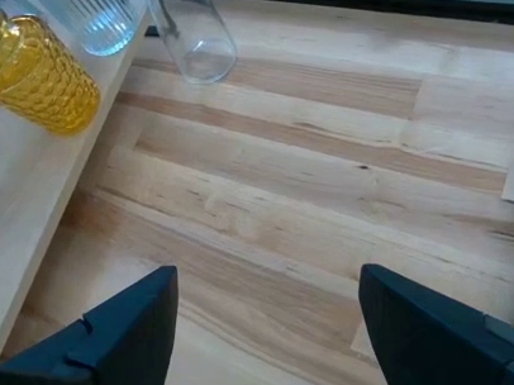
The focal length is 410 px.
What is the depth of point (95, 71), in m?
0.38
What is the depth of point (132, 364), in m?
0.07
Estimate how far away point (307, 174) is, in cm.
33.4
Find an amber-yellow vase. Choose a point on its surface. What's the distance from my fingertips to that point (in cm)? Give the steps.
Where the fingertips would meet: pixel (275, 281), depth ≈ 10.9 cm
Amber-yellow vase: pixel (29, 76), depth ≈ 29.5 cm
Forward = object depth - fingertip depth = 29.5 - 10.9 = 18.6 cm
Right of the fingertips ≈ -16.0 cm
Down from the fingertips ≈ -11.7 cm
Straight-line distance = sqrt(forward^2 + right^2 + down^2) = sqrt(18.6^2 + (-16.0)^2 + (-11.7)^2) = 27.2 cm
